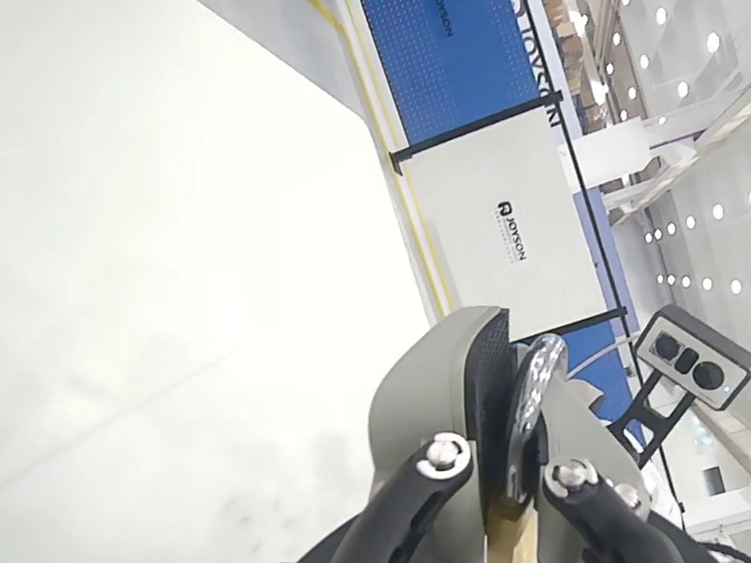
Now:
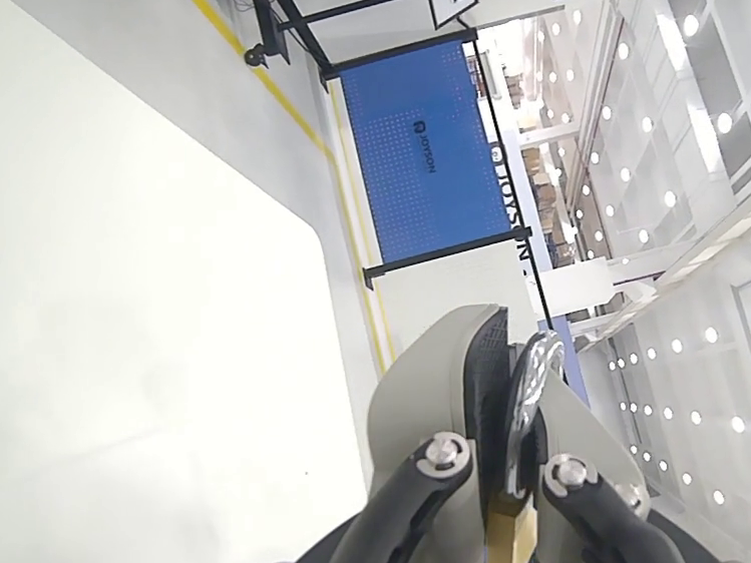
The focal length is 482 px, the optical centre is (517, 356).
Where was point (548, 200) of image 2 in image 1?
[575, 55]
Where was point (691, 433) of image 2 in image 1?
[730, 302]
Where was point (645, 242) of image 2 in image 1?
[684, 97]
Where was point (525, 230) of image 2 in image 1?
[555, 95]
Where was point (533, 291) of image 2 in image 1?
[567, 162]
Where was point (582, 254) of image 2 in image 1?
[614, 116]
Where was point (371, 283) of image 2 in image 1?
[399, 167]
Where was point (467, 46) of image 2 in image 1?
out of view
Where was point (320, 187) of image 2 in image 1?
[334, 66]
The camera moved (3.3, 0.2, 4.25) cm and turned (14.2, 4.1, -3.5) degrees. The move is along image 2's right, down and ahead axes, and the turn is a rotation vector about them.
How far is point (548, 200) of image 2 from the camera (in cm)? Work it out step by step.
Match in image 1: (575, 55)
Lens distortion: small
Corrected for the turn = (575, 55) rotated by (-14.2, -4.1, 3.5) degrees = (548, 205)
Shift in y = 205 − 200 = 5 px, too small to triangulate
Estimated depth ≈ 800.0 cm
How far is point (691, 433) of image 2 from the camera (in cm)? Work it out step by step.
Match in image 1: (730, 302)
Lens distortion: small
Corrected for the turn = (730, 302) rotated by (-14.2, -4.1, 3.5) degrees = (690, 434)
Shift in x = 690 − 691 = -1 px, too small to triangulate
Estimated depth ≈ 881.3 cm
